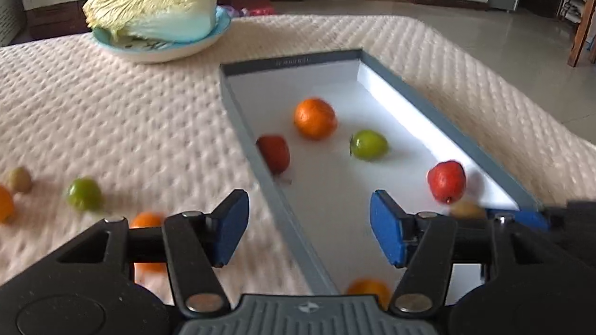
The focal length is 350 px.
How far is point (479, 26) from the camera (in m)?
2.506
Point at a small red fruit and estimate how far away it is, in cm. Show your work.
Pixel: (274, 153)
Edge pixels: (266, 134), (285, 170)
Apparent size = √((285 - 266)² + (170 - 134)²) = 41 px
Physical size ≈ 3.2 cm
Distance from the camera = focal length × physical size / apparent size = 350 × 3.2 / 41 = 27.3 cm
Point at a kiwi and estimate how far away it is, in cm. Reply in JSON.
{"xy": [21, 179], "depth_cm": 21.4}
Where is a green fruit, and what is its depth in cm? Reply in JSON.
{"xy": [84, 193], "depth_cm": 21.5}
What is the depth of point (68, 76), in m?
0.373
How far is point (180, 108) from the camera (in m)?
0.347
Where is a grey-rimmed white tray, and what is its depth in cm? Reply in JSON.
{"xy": [415, 107], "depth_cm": 34.0}
